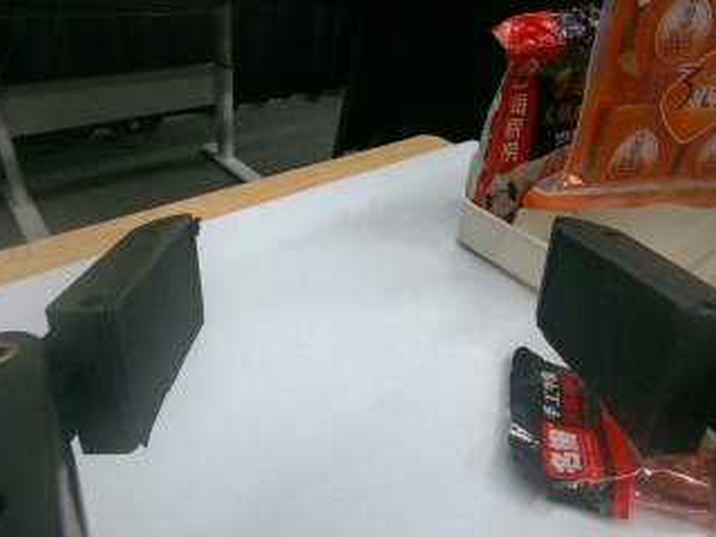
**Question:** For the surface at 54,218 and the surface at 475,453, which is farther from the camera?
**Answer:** The surface at 54,218.

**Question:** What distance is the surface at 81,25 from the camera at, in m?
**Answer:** 1.753 m.

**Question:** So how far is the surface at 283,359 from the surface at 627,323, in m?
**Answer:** 0.276 m.

